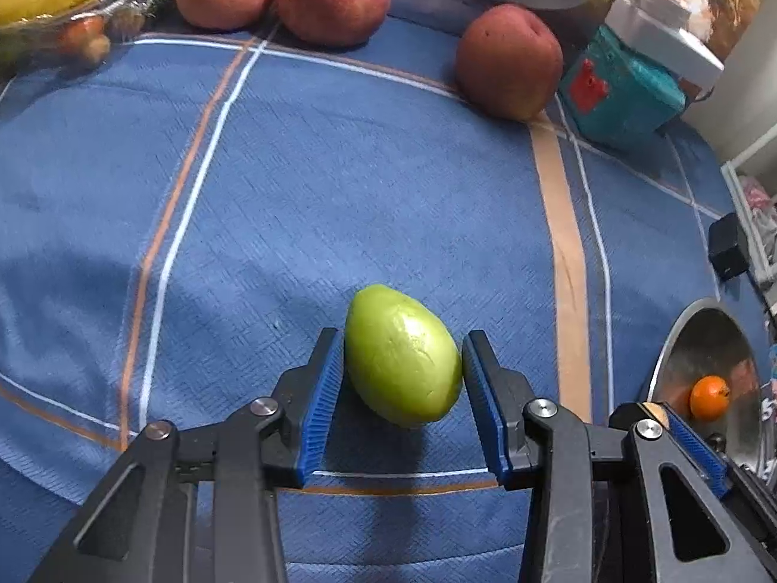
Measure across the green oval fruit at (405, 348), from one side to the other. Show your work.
Actual span ≈ 4.0 cm
Opposite edges: (363, 400), (434, 313)
Span in the image = √((434 − 363)² + (400 − 313)²) = 112 px
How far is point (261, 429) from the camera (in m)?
0.070
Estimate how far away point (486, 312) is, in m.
0.170
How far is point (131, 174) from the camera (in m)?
0.145
